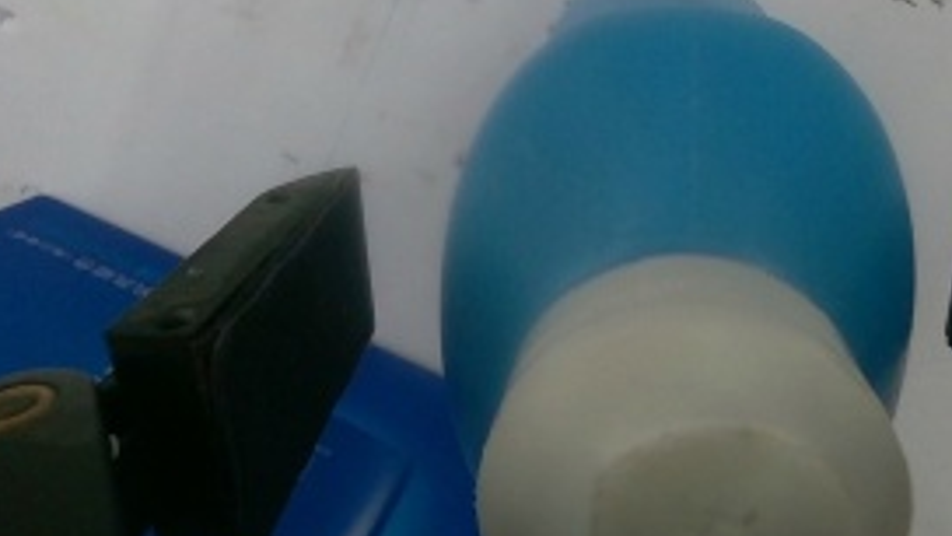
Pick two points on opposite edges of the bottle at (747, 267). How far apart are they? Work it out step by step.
Actual span ~ 4.1 cm
Edges: (446, 267), (911, 267)
Apparent span = 911 - 446 = 465 px
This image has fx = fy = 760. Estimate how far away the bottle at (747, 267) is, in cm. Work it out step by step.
Distance = focal length * actual span / apparent span = 760 * 4.1 / 465 = 6.7 cm
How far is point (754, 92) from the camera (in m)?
0.076
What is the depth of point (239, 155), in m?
0.253
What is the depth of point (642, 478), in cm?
4.6
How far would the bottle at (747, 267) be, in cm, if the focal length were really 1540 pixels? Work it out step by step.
Distance = focal length * actual span / apparent span = 1540 * 4.1 / 465 = 13.6 cm
